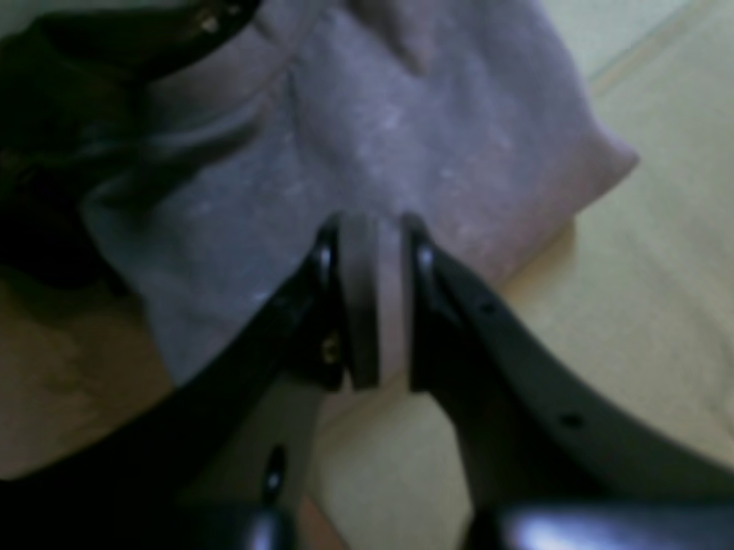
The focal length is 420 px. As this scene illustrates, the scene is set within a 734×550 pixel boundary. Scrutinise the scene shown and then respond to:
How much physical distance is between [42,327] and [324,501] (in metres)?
1.029

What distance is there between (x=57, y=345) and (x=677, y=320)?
44.27 inches

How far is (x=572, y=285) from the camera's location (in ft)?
0.669

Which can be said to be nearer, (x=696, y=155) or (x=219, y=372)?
(x=219, y=372)

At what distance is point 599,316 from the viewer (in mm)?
202

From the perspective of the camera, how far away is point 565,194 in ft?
0.631

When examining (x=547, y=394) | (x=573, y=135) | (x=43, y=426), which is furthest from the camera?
(x=43, y=426)

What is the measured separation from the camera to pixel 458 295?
8.2 centimetres

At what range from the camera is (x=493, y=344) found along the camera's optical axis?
0.069m

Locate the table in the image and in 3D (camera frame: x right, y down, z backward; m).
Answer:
(700, 230), at (0.171, -0.023, -0.206)

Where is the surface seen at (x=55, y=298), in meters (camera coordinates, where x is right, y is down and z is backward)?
(-0.689, 0.052, -0.958)

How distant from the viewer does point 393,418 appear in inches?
7.66

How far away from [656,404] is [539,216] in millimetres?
108

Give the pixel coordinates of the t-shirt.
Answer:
[394,137]

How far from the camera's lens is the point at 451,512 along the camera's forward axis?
0.188 m

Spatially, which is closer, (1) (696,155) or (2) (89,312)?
(1) (696,155)

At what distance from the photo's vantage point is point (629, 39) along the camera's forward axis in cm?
21.6

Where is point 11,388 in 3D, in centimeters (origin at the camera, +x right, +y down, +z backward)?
(-77.1, 24.7, -94.0)

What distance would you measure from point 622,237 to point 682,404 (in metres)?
0.086
